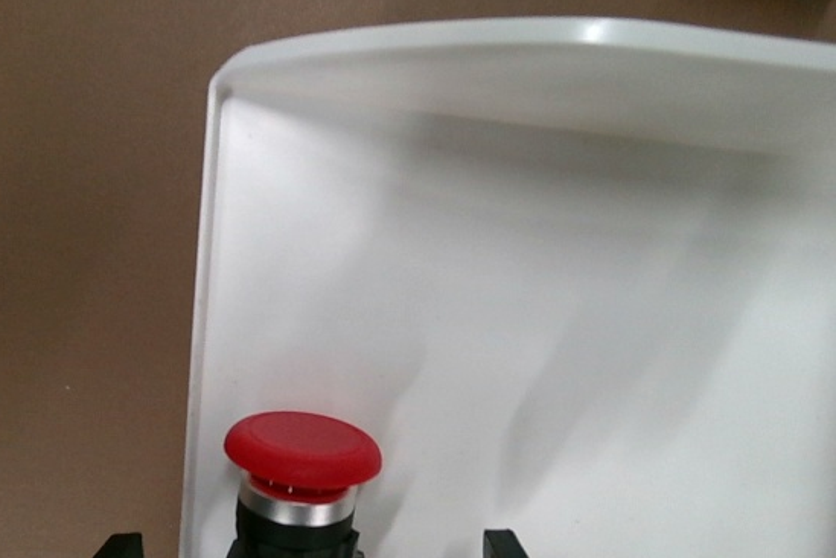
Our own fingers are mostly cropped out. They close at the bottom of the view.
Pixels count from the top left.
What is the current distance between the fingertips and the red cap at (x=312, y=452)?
~1.6 inches

